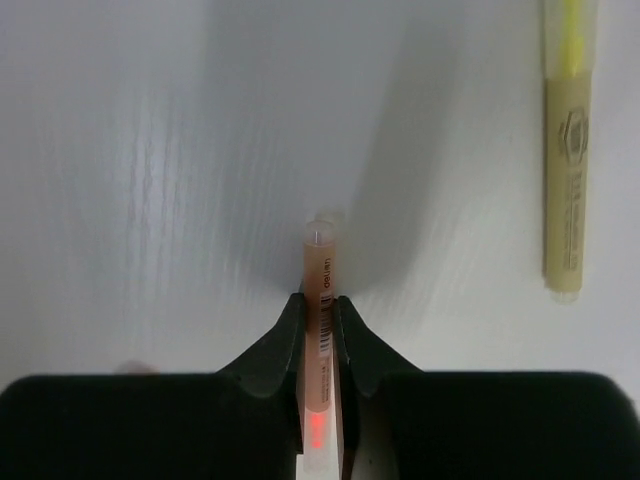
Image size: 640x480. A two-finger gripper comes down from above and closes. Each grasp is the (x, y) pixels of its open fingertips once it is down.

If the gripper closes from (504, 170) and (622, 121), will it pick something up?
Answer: Yes

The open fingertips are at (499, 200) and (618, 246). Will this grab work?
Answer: No

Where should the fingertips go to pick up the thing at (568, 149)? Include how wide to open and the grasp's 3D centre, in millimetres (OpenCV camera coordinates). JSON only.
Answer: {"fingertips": [[510, 183], [613, 162]], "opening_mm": 34, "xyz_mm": [78, -24, 130]}

